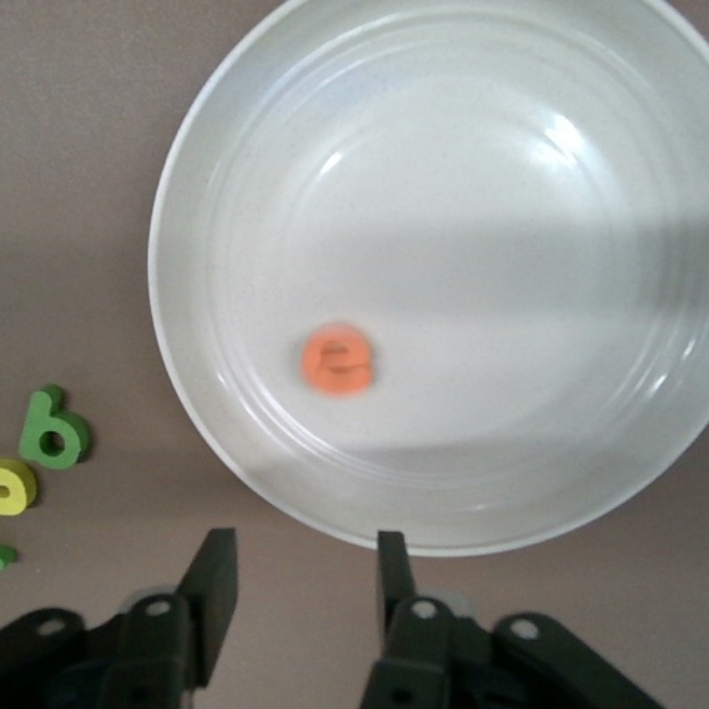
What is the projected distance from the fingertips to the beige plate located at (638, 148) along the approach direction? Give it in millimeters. 33
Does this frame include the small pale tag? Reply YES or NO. NO
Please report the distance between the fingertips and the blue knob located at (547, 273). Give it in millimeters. not in the image
